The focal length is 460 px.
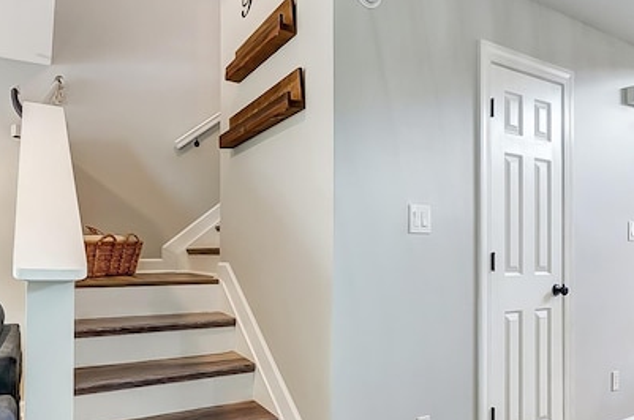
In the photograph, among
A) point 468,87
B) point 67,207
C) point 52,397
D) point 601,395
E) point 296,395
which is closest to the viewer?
point 52,397

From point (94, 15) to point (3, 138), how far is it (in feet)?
3.65

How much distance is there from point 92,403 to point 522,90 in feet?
8.11

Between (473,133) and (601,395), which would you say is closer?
(473,133)

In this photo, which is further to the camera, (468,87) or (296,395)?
(468,87)

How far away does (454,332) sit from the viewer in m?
2.06

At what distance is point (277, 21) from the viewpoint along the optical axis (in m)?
2.05

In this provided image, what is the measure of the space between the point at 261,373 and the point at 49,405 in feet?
3.56

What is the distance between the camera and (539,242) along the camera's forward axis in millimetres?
2481

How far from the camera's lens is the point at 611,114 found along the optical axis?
2.94 metres

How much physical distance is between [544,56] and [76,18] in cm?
300

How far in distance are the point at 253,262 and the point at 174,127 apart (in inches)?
69.0

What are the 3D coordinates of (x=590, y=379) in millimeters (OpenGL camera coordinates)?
(1524, -967, -2661)

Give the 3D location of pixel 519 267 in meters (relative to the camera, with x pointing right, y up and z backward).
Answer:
(0.99, -0.30, -2.37)

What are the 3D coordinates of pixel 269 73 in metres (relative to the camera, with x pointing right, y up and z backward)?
(-0.24, 0.65, -2.29)

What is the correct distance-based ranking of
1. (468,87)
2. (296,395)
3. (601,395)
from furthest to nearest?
(601,395)
(468,87)
(296,395)

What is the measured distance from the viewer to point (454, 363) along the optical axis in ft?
6.72

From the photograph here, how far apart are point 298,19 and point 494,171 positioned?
1.13 metres

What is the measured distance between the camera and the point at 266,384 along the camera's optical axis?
6.69ft

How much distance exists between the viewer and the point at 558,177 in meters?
2.60

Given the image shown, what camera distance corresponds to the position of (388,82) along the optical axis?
1.95 metres

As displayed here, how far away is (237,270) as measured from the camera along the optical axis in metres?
2.50

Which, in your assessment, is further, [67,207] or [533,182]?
[533,182]
